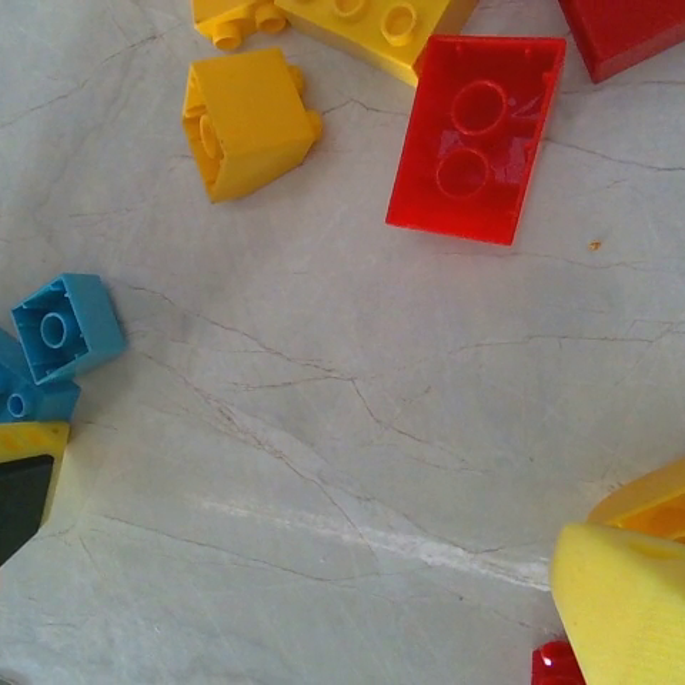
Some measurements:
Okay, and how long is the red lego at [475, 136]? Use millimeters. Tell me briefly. It measures roughly 47 millimetres.
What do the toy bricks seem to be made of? They seem to be made of plastic.
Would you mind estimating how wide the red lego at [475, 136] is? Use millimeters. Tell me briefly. That'd be about 32 millimetres.
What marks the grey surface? Thin, crack-like veins
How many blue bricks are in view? Two blue bricks
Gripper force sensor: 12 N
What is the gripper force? The gripper force is 12 N.
